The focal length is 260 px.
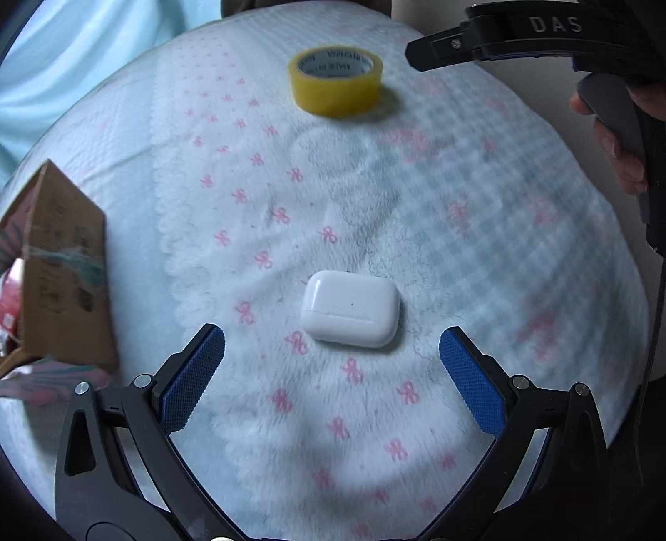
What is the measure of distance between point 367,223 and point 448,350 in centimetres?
9.9

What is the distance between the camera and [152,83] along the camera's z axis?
0.846ft

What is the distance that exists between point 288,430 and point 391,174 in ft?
0.62

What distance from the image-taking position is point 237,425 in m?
0.12

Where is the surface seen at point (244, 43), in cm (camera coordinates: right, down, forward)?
(-14.0, -33.5, 28.4)

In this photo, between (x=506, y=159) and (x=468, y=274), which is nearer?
(x=468, y=274)

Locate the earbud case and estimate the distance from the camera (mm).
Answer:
(351, 308), 137 mm

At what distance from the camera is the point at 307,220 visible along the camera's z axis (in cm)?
17.3

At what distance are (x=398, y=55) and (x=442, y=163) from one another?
204 mm

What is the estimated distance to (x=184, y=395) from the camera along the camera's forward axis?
68 millimetres

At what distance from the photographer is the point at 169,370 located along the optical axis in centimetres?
6.9

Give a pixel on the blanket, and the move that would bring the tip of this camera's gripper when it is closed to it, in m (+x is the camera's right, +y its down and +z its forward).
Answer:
(375,200), offset (0.030, -0.073, 0.047)

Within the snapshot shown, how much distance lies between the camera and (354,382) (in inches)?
5.18

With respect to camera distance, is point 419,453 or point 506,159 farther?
point 506,159

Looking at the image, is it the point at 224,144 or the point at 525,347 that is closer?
the point at 525,347

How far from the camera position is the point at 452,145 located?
0.20 m

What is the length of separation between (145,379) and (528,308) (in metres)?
0.21

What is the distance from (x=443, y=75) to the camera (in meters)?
0.24

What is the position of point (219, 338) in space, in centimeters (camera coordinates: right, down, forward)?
(-5.0, 3.7, 10.0)
